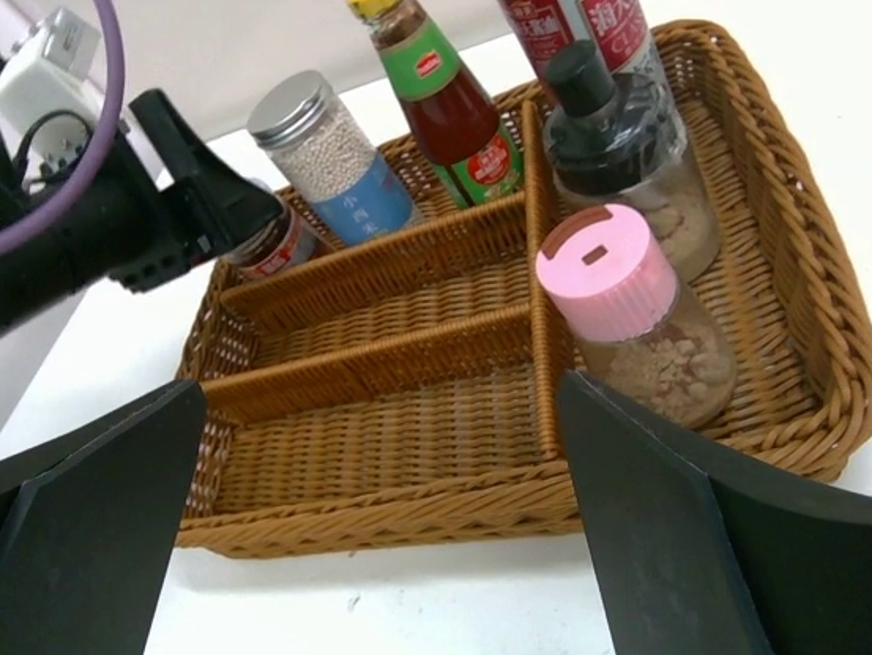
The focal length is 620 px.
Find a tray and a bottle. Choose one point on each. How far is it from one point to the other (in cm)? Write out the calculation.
Tray: at (434, 449), depth ≈ 36.1 cm
Bottle: at (462, 136), depth ≈ 35.6 cm
Difference in the image plane ≈ 18.1 cm
Depth difference = 36.1 - 35.6 = 0.5 cm
Straight-line distance = √(difference in the image plane² + depth difference²) = √(18.1² + 0.5²) = 18.1 cm
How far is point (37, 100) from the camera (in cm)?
32.7
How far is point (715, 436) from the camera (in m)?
0.282
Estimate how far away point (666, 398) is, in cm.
26.8
